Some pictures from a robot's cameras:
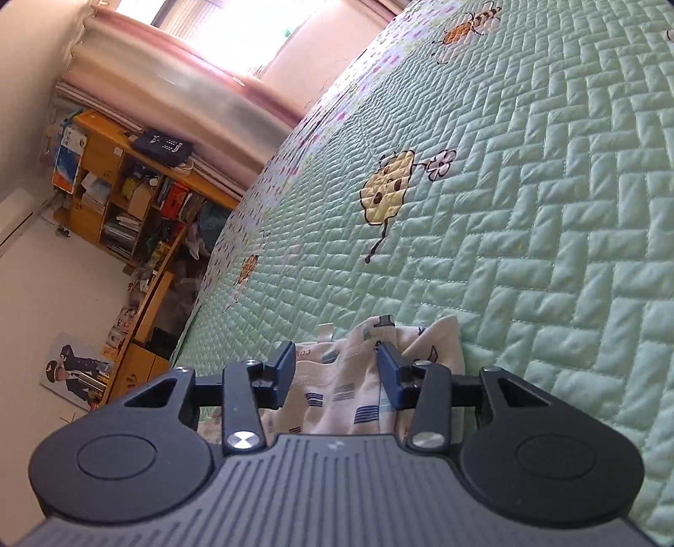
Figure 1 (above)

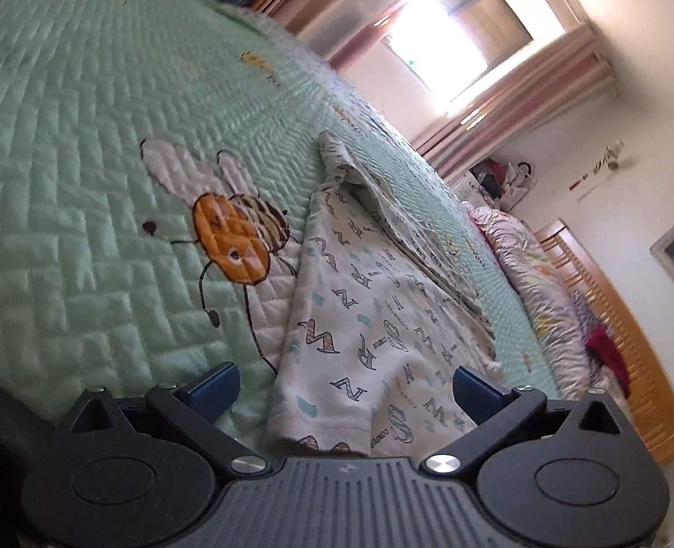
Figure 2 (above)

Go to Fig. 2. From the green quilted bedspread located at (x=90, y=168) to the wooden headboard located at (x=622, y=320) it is 202.1 cm.
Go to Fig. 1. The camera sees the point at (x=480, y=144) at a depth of 20.0 cm.
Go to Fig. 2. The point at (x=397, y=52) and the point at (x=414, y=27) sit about 60.2 cm from each other.
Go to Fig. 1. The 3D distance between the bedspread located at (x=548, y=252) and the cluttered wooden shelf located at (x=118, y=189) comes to 254.7 cm.
